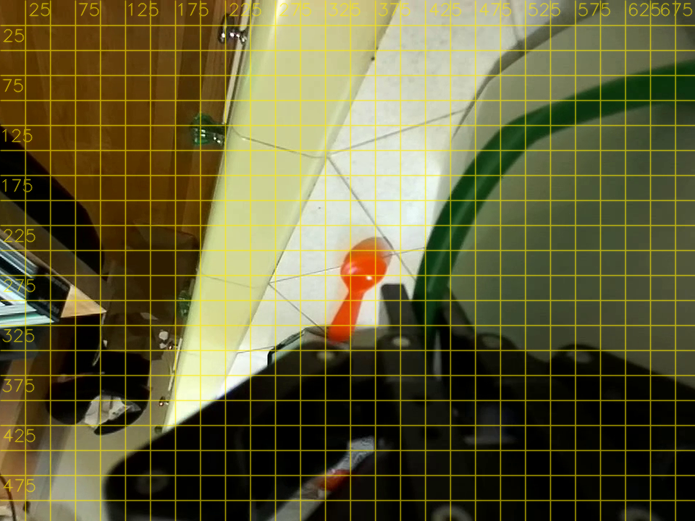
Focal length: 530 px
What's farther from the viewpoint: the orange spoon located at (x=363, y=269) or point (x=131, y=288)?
Farther: point (x=131, y=288)
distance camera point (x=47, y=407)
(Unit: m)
Its depth is about 1.865 metres.
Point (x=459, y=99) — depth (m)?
About 0.268 metres.
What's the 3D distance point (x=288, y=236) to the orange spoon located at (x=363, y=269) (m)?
About 0.061 metres apart.
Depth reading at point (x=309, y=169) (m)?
The depth is 0.307 metres.
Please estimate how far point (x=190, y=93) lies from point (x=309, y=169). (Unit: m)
Around 1.219 metres, point to point.
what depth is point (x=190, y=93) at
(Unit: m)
Maybe 1.392 metres.
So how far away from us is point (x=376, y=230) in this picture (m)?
Looks like 0.361 metres.
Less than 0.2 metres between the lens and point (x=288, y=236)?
No.
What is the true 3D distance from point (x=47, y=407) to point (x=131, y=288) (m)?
Straight line: 0.574 metres.
